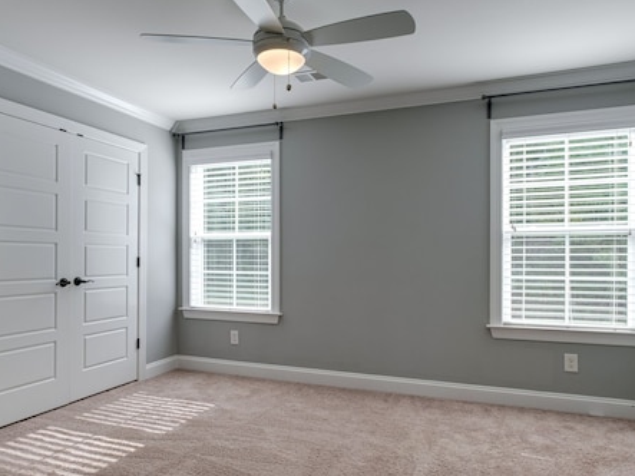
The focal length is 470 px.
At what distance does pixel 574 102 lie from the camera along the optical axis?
358cm

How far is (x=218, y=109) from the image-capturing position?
14.6 ft

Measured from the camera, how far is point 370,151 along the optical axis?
416 cm

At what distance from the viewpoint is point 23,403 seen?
324 cm

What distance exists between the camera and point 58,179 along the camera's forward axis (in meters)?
3.54

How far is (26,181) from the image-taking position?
3.29m

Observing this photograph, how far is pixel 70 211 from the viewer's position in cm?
364

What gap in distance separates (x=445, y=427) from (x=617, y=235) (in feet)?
6.13

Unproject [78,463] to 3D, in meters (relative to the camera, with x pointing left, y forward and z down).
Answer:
(1.36, 2.59, 1.28)

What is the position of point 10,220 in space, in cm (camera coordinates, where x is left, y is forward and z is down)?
(210, 317, -12)

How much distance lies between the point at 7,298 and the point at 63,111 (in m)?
1.49

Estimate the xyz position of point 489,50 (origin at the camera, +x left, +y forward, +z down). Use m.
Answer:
(-1.14, 3.21, -1.24)

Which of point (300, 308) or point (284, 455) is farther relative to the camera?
point (300, 308)

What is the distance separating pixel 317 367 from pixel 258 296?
35.2 inches

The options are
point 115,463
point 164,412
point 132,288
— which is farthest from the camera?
point 132,288

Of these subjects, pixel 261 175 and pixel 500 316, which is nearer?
pixel 500 316

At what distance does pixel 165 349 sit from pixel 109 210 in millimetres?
1538

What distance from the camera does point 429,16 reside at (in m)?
2.75

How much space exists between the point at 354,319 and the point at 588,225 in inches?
77.2

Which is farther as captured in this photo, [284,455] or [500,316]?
[500,316]

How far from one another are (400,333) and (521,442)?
4.26 feet

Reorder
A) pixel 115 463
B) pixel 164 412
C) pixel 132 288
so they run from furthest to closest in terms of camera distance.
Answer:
pixel 132 288 > pixel 164 412 > pixel 115 463

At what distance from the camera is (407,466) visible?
260 centimetres
